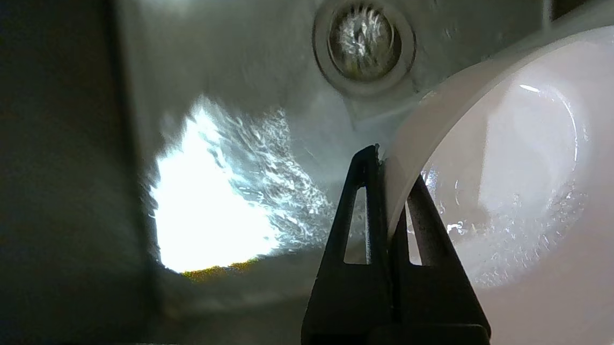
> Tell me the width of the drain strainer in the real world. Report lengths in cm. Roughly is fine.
11 centimeters.
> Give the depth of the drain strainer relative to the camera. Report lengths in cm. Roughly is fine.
37 centimeters.
